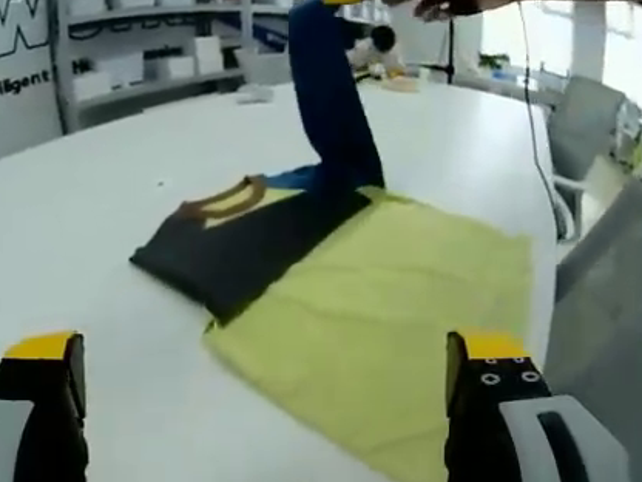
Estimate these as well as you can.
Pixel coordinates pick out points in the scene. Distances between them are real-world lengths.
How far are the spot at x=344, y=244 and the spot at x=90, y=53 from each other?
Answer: 264.9 cm
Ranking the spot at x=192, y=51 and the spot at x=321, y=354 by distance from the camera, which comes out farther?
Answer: the spot at x=192, y=51
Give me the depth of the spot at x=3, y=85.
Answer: 128.0 cm
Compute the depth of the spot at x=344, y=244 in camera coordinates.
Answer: 39.5 cm
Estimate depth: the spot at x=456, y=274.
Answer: 35.5 cm
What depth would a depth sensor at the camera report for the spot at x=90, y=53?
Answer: 175.2 cm
